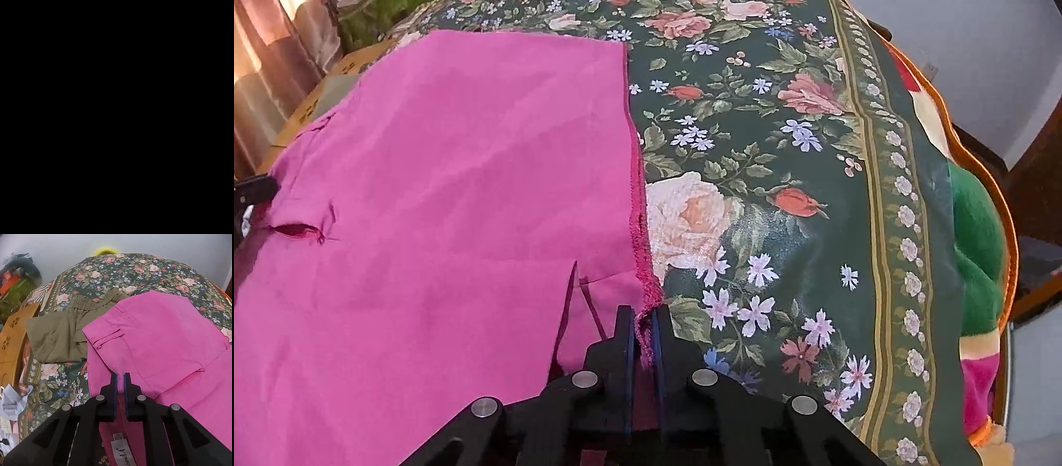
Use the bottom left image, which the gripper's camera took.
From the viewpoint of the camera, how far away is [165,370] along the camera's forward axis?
0.133 m

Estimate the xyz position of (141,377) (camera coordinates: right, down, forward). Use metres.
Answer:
(0.032, 0.035, 0.132)

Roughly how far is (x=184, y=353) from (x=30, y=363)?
35.0 centimetres

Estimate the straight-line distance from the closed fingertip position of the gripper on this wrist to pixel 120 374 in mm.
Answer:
5

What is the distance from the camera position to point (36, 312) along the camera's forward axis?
0.420 m

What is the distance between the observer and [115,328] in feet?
0.577

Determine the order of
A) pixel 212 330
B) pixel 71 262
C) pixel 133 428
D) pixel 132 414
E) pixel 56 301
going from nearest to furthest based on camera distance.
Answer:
pixel 132 414
pixel 133 428
pixel 212 330
pixel 56 301
pixel 71 262

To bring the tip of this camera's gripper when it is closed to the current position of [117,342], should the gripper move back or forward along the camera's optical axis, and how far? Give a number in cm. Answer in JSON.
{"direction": "forward", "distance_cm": 3.2}

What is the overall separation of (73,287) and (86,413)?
1.474 feet

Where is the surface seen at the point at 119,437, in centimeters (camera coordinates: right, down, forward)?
(0.3, 9.7, 9.4)

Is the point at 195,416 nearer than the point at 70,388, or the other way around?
the point at 195,416

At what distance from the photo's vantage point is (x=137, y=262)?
0.392 meters

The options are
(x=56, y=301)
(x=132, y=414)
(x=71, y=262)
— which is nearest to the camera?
(x=132, y=414)

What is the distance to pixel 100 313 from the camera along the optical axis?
11.25 inches

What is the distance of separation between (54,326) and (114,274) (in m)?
0.319

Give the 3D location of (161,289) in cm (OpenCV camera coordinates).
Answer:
(13.2, -17.7, 26.9)

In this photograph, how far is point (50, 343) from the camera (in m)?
0.248

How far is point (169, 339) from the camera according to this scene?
15.6cm

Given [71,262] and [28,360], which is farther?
[71,262]

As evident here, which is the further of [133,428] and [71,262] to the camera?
[71,262]

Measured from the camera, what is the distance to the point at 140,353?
15.0 cm

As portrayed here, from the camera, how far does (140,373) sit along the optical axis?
0.445 ft

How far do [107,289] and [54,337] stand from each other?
0.266 metres

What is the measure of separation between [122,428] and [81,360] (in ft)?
0.629

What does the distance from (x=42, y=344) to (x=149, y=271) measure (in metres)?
0.493

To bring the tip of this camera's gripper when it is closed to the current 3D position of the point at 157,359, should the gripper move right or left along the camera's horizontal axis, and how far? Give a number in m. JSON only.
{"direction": "right", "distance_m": 0.052}

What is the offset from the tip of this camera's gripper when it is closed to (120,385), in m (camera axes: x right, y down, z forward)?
(0.001, 0.007, -0.008)
